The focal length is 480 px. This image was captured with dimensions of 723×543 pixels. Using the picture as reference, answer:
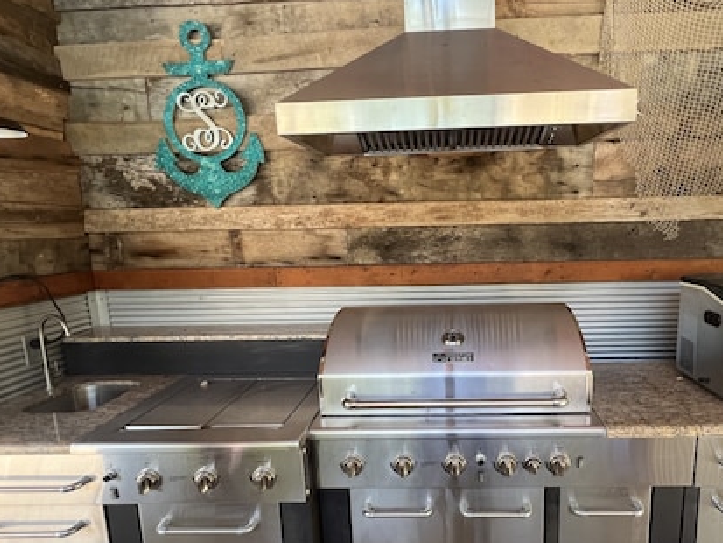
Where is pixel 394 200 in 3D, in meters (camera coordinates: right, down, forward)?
(0.17, -0.31, 2.16)

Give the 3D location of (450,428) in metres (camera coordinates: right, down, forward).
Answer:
(0.29, 0.49, 1.46)

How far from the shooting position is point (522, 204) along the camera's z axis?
204 cm

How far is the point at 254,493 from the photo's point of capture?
150 centimetres

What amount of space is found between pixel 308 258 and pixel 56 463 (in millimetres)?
1149

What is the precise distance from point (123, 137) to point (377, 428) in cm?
174

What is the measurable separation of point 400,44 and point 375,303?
1068mm

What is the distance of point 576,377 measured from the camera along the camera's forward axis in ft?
4.84

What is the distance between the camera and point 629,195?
6.41 ft

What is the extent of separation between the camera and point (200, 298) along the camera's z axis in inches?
93.6

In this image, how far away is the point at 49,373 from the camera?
2207 millimetres

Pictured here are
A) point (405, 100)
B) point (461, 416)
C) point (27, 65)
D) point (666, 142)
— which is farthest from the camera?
point (27, 65)

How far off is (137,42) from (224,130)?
51 centimetres

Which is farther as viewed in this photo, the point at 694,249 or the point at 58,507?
the point at 694,249

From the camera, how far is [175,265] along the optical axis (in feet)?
7.81

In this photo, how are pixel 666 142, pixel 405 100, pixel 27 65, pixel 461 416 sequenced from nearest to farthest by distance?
pixel 405 100 < pixel 461 416 < pixel 666 142 < pixel 27 65

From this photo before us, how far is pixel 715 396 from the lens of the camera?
1467 millimetres

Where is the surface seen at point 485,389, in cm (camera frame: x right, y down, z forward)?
(42, 40, 154)

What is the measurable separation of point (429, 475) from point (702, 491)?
88 centimetres

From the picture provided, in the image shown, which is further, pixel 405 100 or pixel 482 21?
pixel 482 21

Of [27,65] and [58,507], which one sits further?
[27,65]

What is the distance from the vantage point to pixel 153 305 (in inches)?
95.5

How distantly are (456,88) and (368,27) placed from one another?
1003mm
